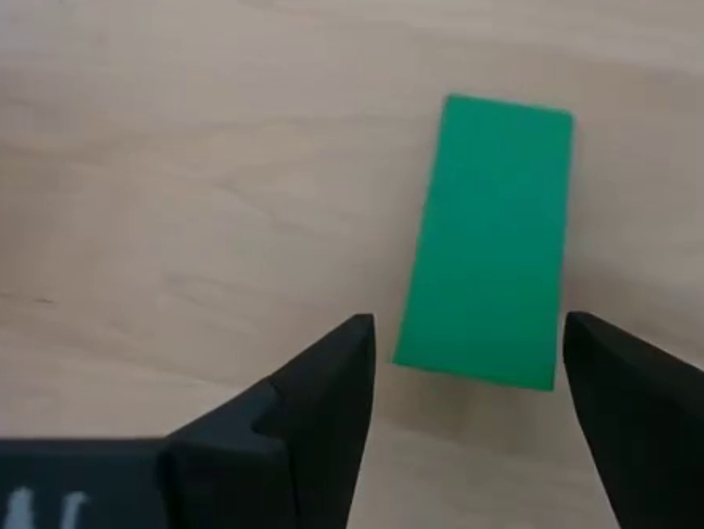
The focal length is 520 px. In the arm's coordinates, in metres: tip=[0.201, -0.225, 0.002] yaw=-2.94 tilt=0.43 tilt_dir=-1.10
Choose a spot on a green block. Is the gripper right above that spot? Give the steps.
Green block: pixel (488, 241)
Going straight down, the gripper lands at: (465, 333)
Gap right in the image ≈ 0.005 m
Gap up in the image ≈ 0.018 m
Image right, in the arm's axes = (cos(yaw), sin(yaw)) = (cos(-2.94), sin(-2.94)) = (-0.980, -0.200)
Image up, in the arm's axes = (-sin(yaw), cos(yaw)) = (0.200, -0.980)
Move = gap right × image right + gap up × image up = 0.005 × (-0.980, -0.200) + 0.018 × (0.200, -0.980) = (-0.001, -0.019) m
Goal = tip + move = (0.201, -0.225) + (-0.001, -0.019) = (0.200, -0.244) m
Distance to move = √((-0.001)² + (-0.019)²) = 0.019 m
Lined up (within 0.02 m)? 0.019 < 0.02, so yes
